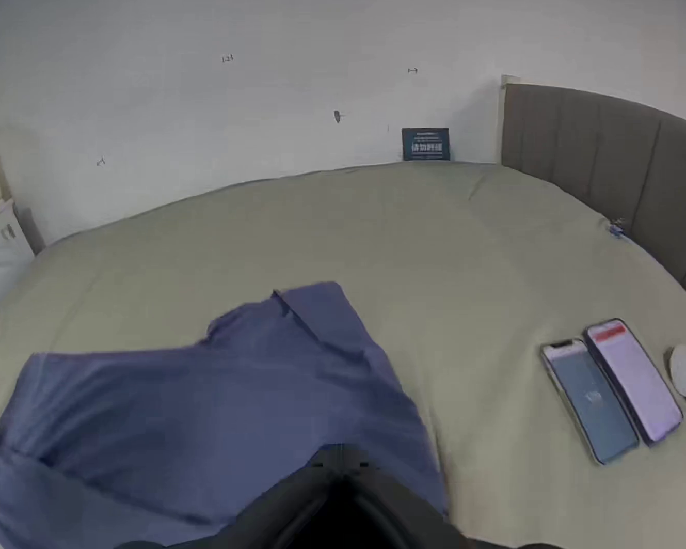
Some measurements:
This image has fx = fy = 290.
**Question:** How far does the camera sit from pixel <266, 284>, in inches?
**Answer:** 16.4 inches.

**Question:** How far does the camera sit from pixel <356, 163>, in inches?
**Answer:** 40.7 inches.

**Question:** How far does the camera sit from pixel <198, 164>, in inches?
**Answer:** 38.5 inches.

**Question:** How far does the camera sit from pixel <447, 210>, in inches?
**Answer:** 22.4 inches.

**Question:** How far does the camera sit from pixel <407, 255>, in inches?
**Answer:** 17.2 inches.

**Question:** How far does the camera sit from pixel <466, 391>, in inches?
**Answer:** 9.5 inches.

